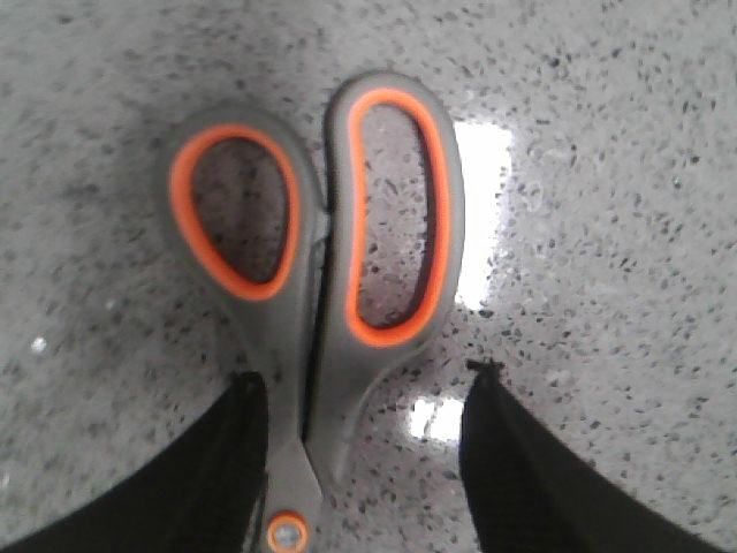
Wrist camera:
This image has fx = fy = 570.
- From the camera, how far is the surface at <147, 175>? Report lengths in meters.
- approximately 0.149 metres
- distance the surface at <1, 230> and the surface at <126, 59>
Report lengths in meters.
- approximately 0.055 metres
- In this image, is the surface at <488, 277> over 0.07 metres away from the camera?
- yes
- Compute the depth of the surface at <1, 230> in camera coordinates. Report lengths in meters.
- approximately 0.149 metres
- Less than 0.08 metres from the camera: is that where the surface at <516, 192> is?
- no
